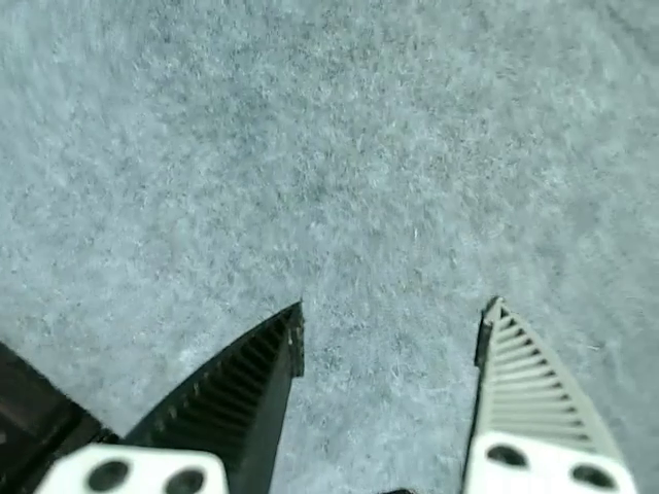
Prompt: How much distance separates the camera from pixel (368, 367)?
[A] 38.3 centimetres
[B] 65.0 centimetres
[C] 22.5 centimetres
Response: C

Prompt: How much distance separates the camera from pixel (584, 316)?
[A] 10.4 centimetres
[B] 21.4 centimetres
[C] 5.1 centimetres
[D] 2.5 centimetres
Response: B

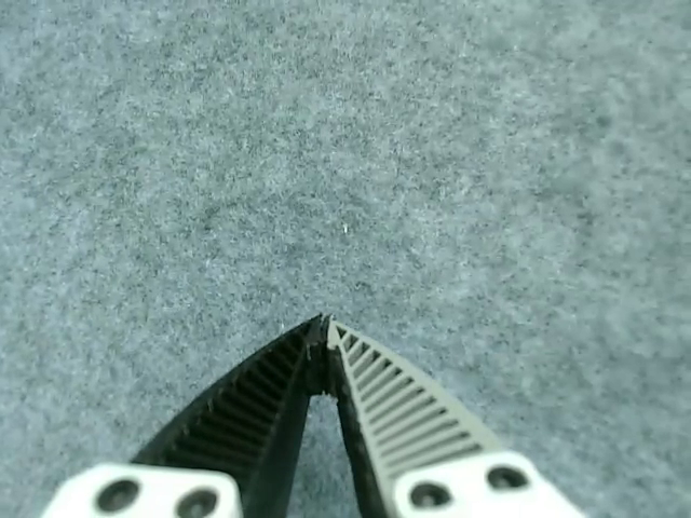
Prompt: How much distance separates the camera from pixel (125, 95)?
[A] 18.1 centimetres
[B] 28.9 centimetres
Response: A

Prompt: How much distance separates the camera from pixel (668, 258)?
[A] 12.7 centimetres
[B] 4.3 centimetres
[C] 2.5 centimetres
[D] 7.4 centimetres
Response: A

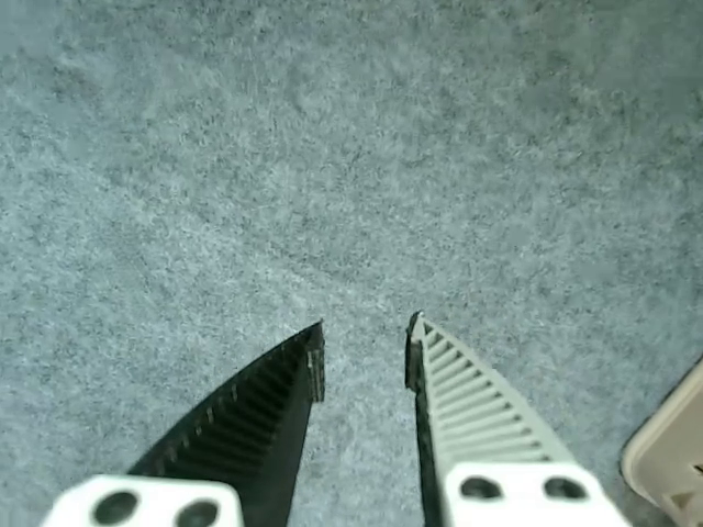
Prompt: How much distance separates the camera from pixel (382, 158)?
[A] 19.7 centimetres
[B] 32.6 centimetres
[C] 11.9 centimetres
[D] 54.1 centimetres
Response: A

Prompt: How much distance separates the camera from pixel (178, 234)?
[A] 20.2 centimetres
[B] 11.3 centimetres
Response: A

